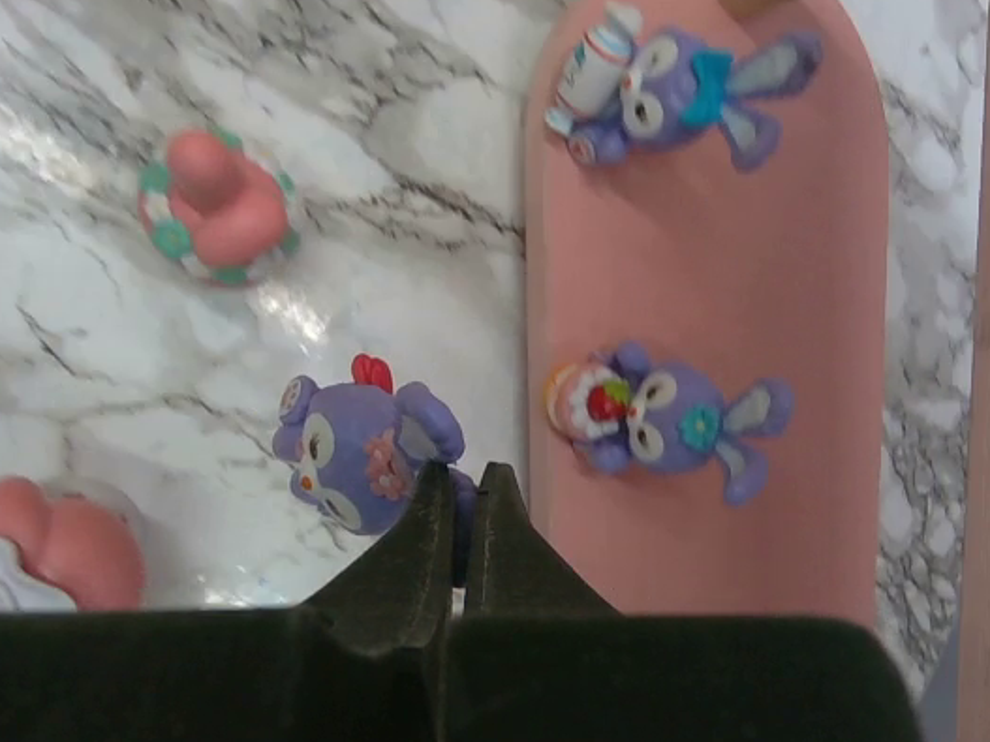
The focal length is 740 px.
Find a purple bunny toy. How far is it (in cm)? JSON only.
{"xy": [682, 87], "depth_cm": 21.7}
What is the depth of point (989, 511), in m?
0.126
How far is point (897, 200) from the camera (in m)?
0.379
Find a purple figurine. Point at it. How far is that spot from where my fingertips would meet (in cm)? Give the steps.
Where the fingertips would meet: pixel (472, 479), depth ~ 14.9 cm
Purple figurine: pixel (630, 410), depth ~ 24.3 cm
Forward = object depth - fingertip depth = 24.3 - 14.9 = 9.4 cm
Right of the fingertips ~ 4.8 cm
Down from the fingertips ~ -1.0 cm
Straight-line distance = sqrt(forward**2 + right**2 + down**2) = sqrt(9.4**2 + 4.8**2 + (-1.0)**2) = 10.6 cm
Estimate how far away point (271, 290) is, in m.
0.250
